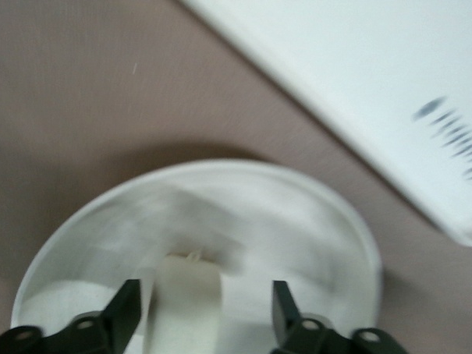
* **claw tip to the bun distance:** 1 in
